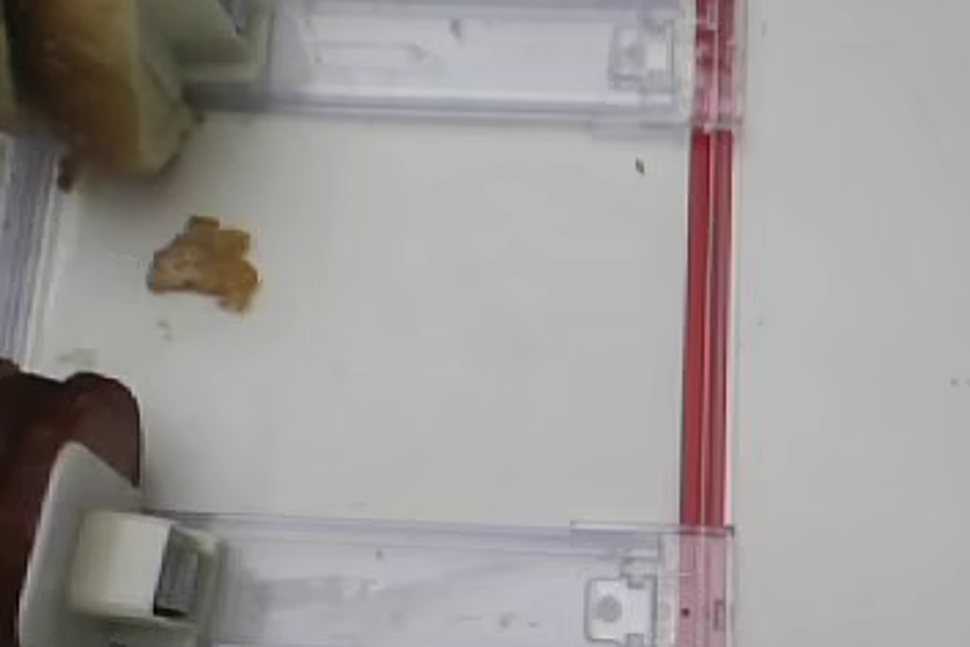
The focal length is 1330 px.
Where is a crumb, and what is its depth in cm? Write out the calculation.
Position in the image: (204, 259)
Endpoints: (159, 249), (255, 272)
Span in the image = sqrt((255 - 159)^2 + (272 - 249)^2) = 99 px
Real span ≈ 2.4 cm
Distance from the camera = focal length * real span / span in the image = 1330 * 2.4 / 99 = 32.2 cm
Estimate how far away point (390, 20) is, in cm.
33.0
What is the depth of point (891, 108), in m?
0.320
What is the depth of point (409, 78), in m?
0.326
